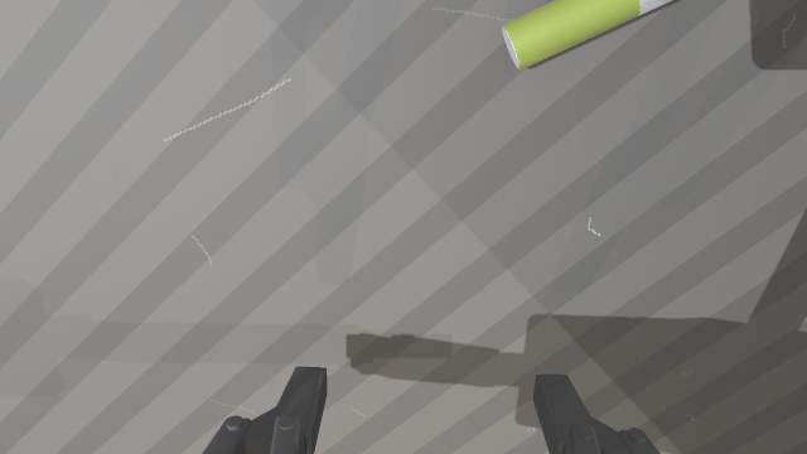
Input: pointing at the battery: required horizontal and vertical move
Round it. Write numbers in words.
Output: four centimetres to the right and twelve centimetres up
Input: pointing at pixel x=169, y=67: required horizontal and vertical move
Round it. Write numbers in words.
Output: eight centimetres to the left and ten centimetres up
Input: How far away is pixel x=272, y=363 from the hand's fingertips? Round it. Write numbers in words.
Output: seven centimetres
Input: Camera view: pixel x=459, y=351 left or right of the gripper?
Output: right
